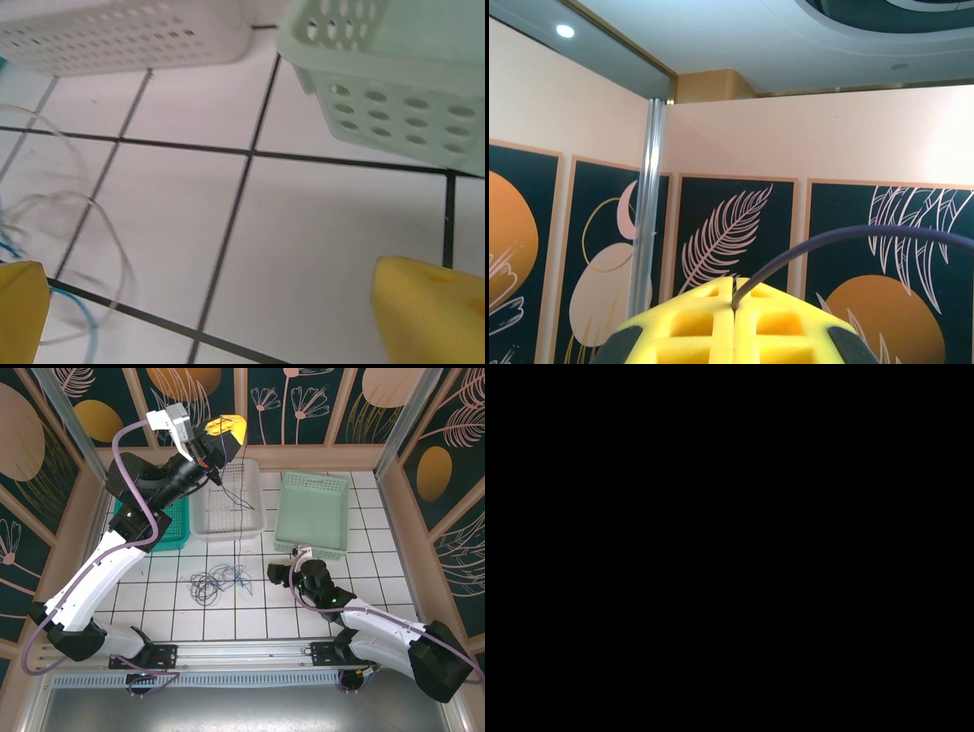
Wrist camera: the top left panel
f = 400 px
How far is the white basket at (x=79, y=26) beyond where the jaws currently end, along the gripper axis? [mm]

The white basket at (x=79, y=26) is 181 mm ahead.

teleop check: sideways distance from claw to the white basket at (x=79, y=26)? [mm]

That's 77 mm left.

